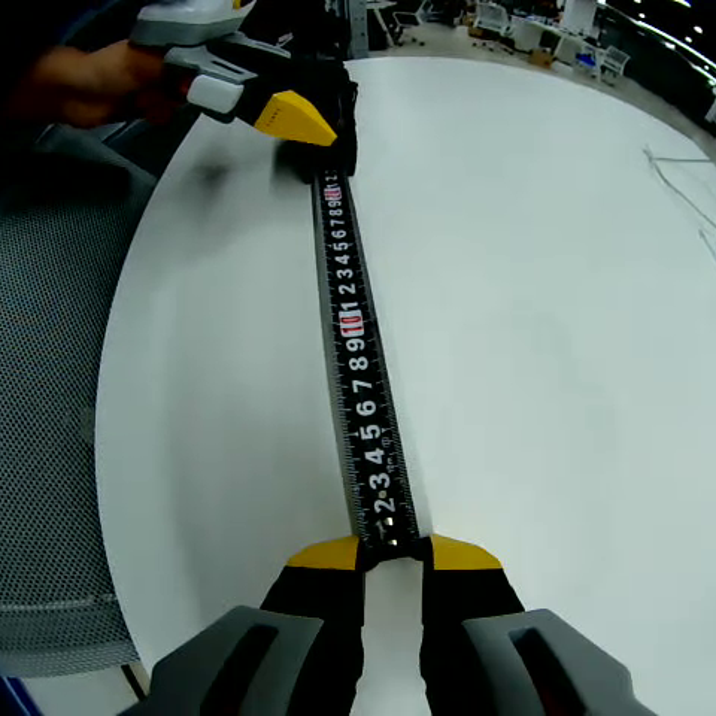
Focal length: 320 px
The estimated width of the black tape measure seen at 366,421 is 2 cm.
